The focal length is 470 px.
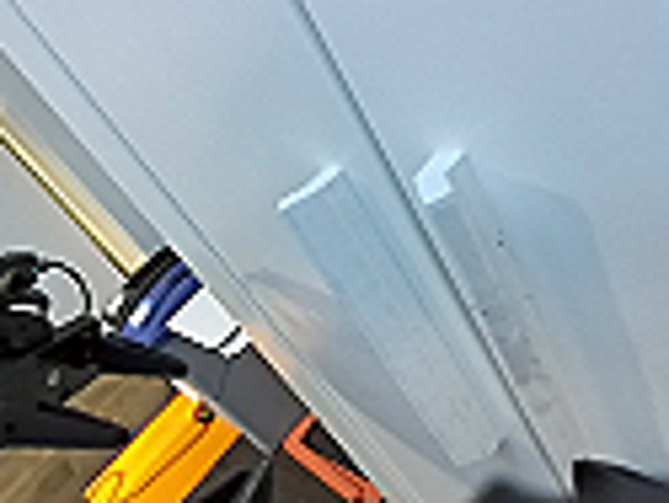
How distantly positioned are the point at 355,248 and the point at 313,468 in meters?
1.41

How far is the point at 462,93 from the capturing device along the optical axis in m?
0.15

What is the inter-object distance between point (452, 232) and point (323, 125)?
0.08 meters

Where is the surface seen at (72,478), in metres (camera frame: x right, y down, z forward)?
(-1.148, 0.999, 2.073)

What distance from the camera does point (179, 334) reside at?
53.89 inches

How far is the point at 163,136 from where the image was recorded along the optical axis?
0.34 meters

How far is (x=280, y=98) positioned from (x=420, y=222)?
8.5cm

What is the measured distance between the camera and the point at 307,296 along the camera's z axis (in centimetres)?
36.9

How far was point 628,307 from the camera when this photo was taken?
16.0 cm

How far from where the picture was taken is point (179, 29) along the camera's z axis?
9.20 inches

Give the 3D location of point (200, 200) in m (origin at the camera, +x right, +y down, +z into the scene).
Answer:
(-0.108, -0.041, 0.382)

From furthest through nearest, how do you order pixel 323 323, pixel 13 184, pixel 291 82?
1. pixel 13 184
2. pixel 323 323
3. pixel 291 82

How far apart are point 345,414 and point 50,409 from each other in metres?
0.33

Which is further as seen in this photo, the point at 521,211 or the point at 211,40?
the point at 211,40

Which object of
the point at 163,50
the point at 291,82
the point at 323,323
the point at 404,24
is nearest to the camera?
the point at 404,24

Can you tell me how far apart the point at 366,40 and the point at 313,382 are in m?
0.44

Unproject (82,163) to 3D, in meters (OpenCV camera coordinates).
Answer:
(-0.844, -0.297, 1.603)

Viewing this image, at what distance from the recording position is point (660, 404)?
0.595 ft

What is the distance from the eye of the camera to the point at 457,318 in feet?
0.77

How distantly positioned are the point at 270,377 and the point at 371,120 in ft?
4.74

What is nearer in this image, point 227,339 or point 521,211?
point 521,211

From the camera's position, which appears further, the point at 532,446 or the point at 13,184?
the point at 13,184

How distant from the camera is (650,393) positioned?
7.14 inches
